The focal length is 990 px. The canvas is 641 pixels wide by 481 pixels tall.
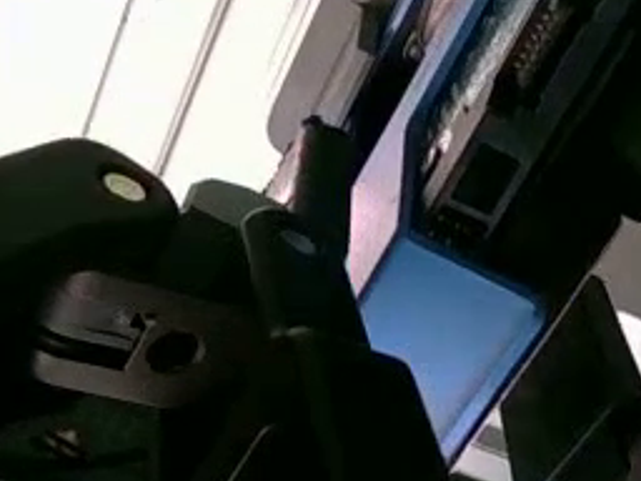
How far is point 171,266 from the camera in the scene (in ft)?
0.365

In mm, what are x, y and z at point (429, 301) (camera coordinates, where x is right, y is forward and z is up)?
(14, 122, -8)

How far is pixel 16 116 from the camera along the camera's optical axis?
0.936 ft

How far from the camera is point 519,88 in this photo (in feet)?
0.376

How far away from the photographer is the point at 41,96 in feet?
0.926

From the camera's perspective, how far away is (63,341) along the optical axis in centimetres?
10.0

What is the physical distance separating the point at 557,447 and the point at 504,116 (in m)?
0.042

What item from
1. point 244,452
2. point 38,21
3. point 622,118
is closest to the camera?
point 244,452

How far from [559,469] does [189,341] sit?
50mm

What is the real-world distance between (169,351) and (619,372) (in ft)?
0.189

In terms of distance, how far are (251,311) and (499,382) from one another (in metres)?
0.038

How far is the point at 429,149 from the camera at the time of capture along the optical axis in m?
0.132

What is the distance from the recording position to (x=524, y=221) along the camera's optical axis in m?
0.120

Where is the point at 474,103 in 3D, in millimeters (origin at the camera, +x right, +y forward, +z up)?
(19, 123, 17)

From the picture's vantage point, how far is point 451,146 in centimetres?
12.2

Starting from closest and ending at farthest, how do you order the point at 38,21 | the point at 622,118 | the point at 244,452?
the point at 244,452
the point at 622,118
the point at 38,21

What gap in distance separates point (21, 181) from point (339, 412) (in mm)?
42

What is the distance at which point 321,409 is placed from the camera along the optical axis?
0.084 m

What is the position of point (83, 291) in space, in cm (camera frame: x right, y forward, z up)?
(-2.3, 9.8, -0.5)

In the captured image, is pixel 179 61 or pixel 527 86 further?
pixel 179 61

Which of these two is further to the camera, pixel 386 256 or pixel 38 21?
pixel 38 21

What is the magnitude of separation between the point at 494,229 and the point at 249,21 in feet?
0.534

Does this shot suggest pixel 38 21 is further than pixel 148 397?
Yes
